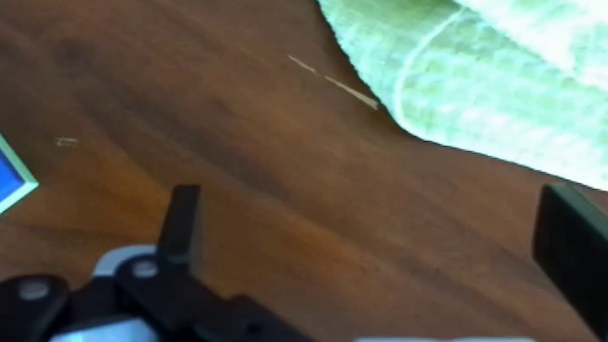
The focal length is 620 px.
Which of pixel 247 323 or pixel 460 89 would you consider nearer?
pixel 247 323

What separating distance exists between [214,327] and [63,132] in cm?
14.6

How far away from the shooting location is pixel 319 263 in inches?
9.25

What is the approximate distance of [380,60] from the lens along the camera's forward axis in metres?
0.227

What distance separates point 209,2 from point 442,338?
0.512ft

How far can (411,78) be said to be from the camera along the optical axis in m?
0.236

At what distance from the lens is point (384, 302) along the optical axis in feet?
0.791

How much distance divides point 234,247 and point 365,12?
3.94 inches

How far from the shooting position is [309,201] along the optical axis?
235mm

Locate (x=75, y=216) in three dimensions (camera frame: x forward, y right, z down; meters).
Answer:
(0.214, -0.081, 0.016)

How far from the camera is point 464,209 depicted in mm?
250

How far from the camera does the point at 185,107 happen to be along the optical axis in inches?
8.83

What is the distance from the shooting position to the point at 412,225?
0.802 feet

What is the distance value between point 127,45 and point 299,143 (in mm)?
73

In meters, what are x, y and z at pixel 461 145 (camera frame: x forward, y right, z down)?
(0.247, 0.061, -0.010)

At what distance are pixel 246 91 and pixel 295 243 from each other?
2.35 inches

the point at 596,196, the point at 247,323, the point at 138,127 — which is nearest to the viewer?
the point at 247,323

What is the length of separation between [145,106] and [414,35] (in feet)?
0.330

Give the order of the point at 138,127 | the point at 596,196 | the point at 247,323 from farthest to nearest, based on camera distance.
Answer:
the point at 596,196
the point at 138,127
the point at 247,323

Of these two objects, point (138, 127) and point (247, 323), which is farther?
point (138, 127)

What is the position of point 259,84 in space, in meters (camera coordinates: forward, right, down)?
(0.232, -0.017, -0.033)

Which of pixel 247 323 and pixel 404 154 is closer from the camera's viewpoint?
pixel 247 323

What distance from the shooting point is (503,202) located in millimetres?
255
